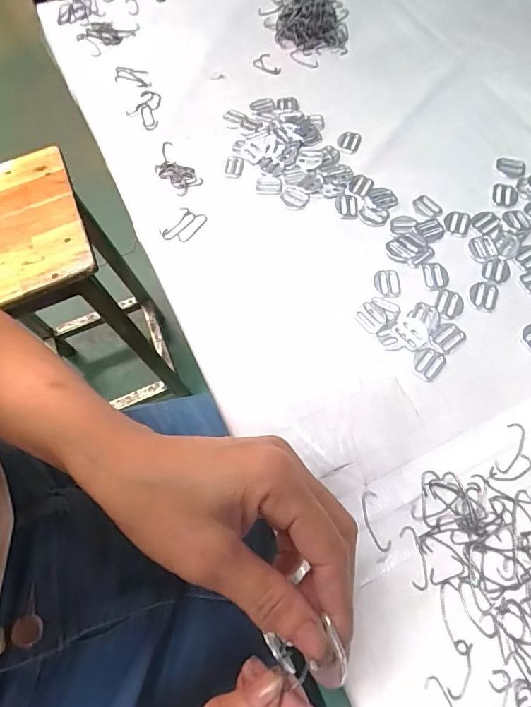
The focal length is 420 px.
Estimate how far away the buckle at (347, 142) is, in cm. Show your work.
Endpoints: (336, 142), (361, 142)
Physical size ≈ 2.7 cm
Size in pixels = 361 − 336 = 25 px
Depth = focal length × physical size / size in pixels = 420 × 2.7 / 25 = 45.4 cm
